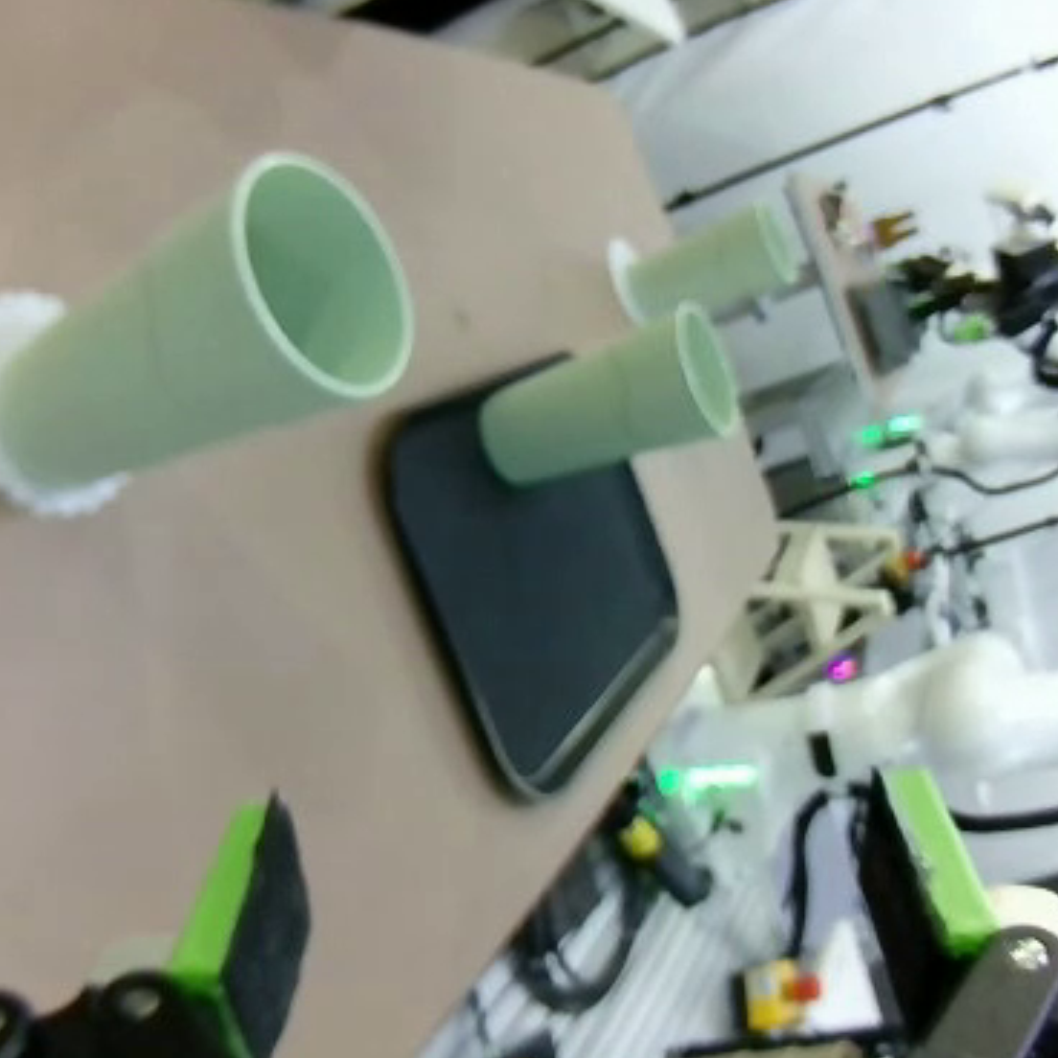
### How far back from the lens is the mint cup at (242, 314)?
31.0 cm

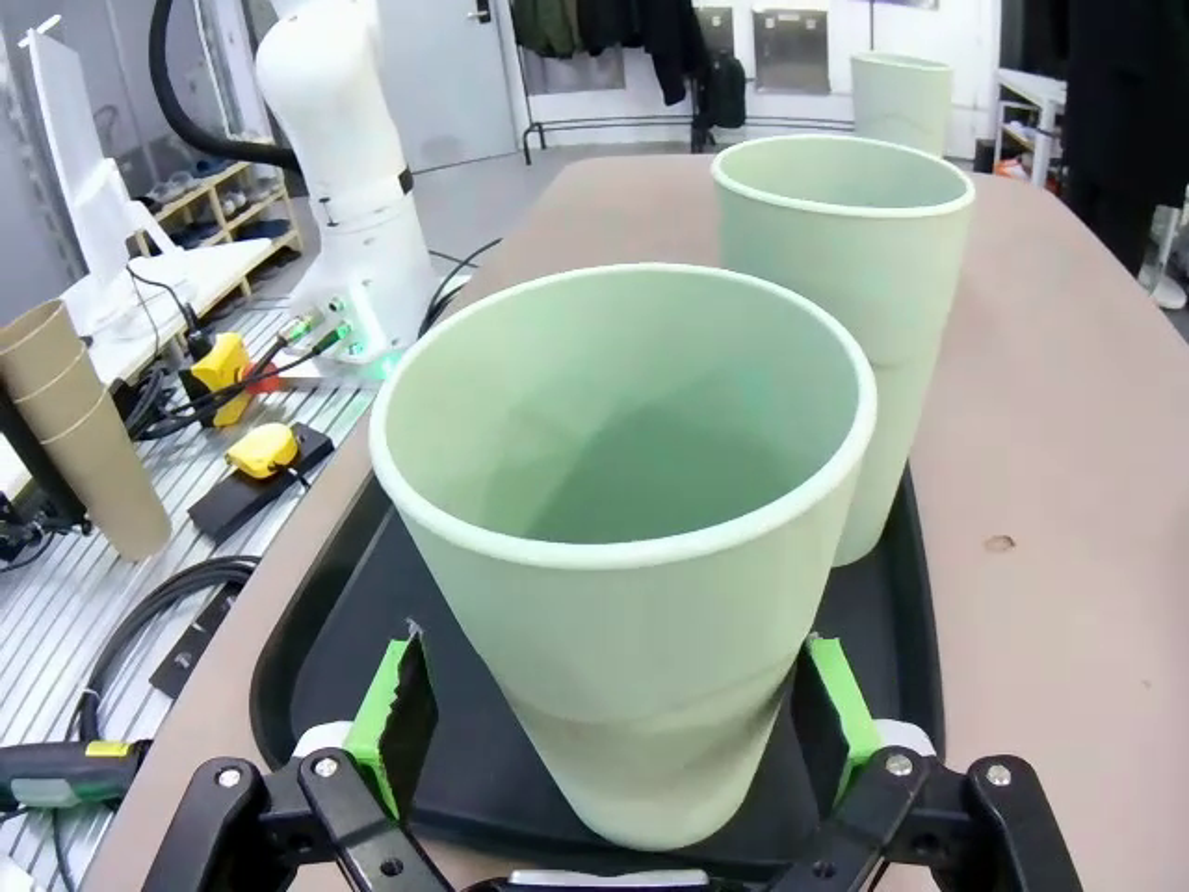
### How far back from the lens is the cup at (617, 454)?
17.2 cm

